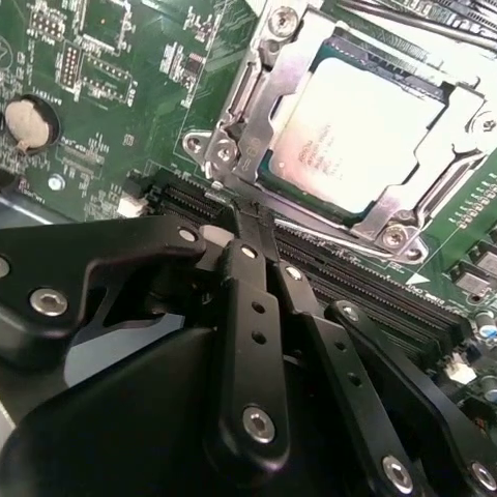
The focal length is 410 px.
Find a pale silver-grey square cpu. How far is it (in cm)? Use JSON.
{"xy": [358, 128], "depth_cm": 13.1}
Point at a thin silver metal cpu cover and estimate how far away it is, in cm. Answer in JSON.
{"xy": [467, 135], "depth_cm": 12.6}
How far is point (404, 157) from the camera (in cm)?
13.3
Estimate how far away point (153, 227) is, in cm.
10.7
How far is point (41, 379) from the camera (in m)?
0.068
